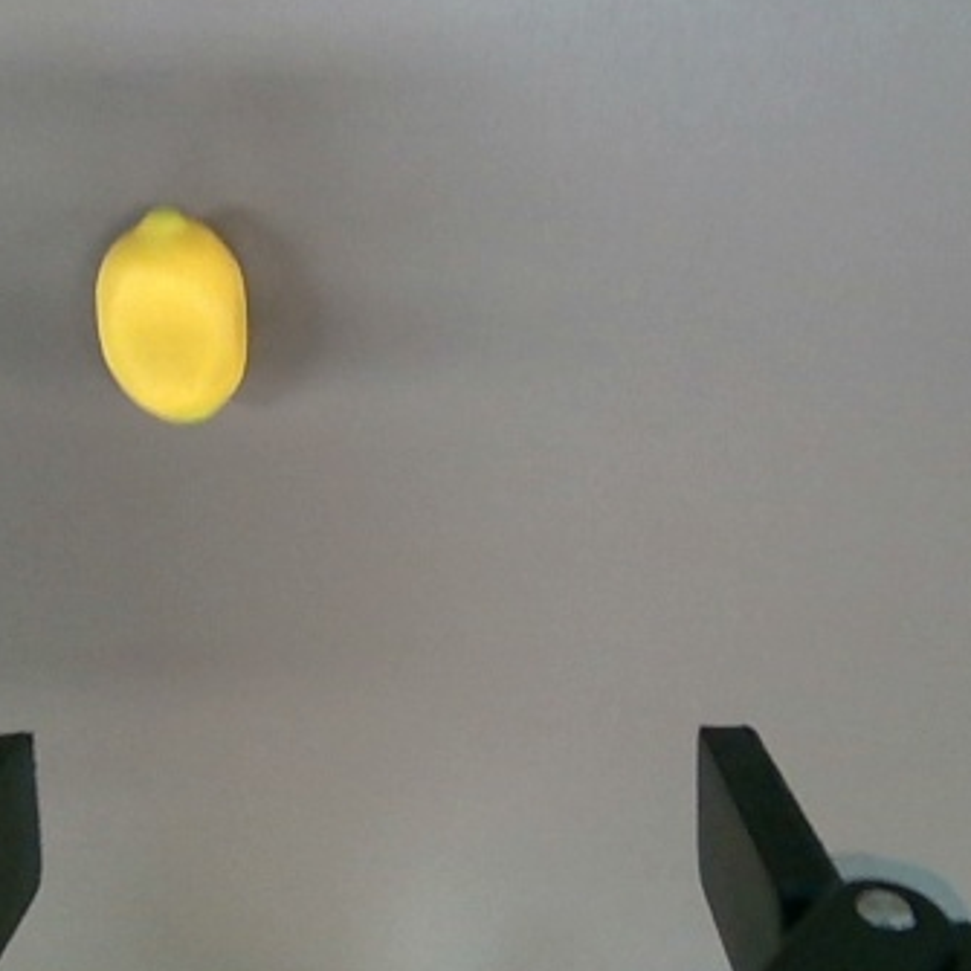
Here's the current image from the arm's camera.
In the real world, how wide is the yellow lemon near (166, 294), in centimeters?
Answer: roughly 5.9 centimeters
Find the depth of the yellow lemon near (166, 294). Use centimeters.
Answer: Roughly 44.7 centimeters.
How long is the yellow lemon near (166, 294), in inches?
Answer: Roughly 3.4 inches.
